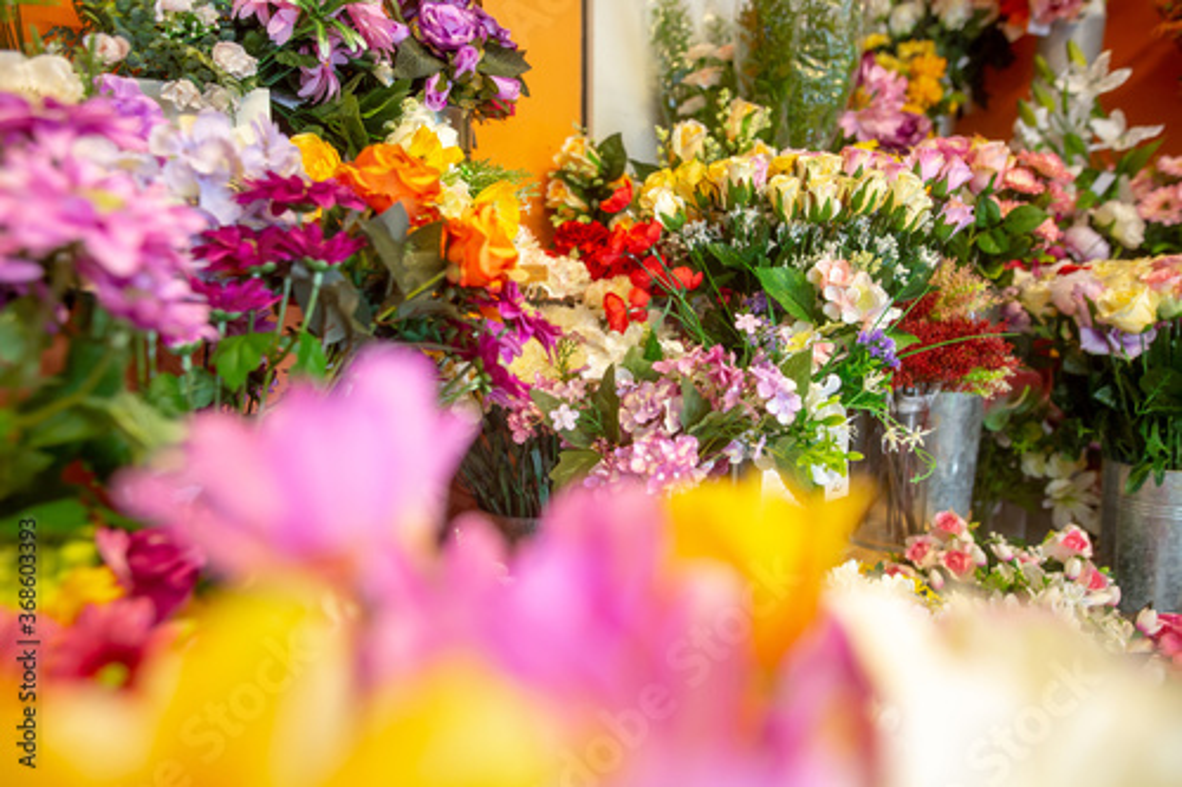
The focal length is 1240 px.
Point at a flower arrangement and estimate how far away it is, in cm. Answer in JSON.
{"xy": [1017, 575], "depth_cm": 152.7}
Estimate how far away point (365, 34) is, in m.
1.438
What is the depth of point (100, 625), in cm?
67.3
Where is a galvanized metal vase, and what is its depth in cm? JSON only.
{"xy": [944, 459], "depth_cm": 171.9}
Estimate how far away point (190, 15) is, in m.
1.371
